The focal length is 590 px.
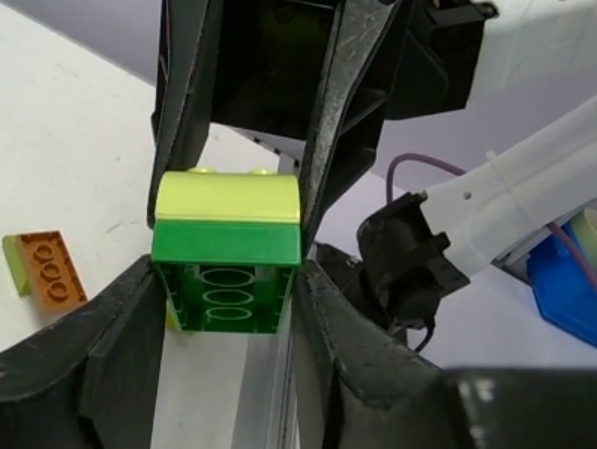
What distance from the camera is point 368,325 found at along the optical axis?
100mm

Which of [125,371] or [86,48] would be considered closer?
[125,371]

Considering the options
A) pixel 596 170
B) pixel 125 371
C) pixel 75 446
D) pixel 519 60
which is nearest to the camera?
pixel 75 446

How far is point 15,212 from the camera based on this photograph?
17.64 inches

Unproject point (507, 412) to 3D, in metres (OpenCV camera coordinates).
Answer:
(0.012, 0.010, 0.034)

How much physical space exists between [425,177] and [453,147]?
57 millimetres

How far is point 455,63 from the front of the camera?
12.13 inches

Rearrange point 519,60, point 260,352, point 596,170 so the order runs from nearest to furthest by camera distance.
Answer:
point 519,60 → point 596,170 → point 260,352

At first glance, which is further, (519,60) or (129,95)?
(129,95)

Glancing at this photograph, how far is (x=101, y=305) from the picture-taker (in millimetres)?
106

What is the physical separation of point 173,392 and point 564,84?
0.573 metres

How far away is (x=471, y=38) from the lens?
0.301 m

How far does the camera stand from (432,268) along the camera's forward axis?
464mm

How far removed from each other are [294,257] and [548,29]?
25.6 cm

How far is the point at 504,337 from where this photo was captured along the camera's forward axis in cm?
72.9

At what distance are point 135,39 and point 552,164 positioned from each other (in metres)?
0.492

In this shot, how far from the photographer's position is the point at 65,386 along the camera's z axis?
70 mm

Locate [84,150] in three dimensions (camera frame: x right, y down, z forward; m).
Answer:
(-0.200, -0.069, 0.536)

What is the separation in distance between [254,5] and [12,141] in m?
0.376

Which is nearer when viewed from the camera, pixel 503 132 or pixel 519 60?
pixel 519 60

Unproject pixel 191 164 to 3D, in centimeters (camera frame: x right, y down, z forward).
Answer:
(-3.3, -1.8, 17.6)

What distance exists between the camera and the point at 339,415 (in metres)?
0.069

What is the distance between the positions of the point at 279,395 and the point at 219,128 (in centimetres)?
33.3
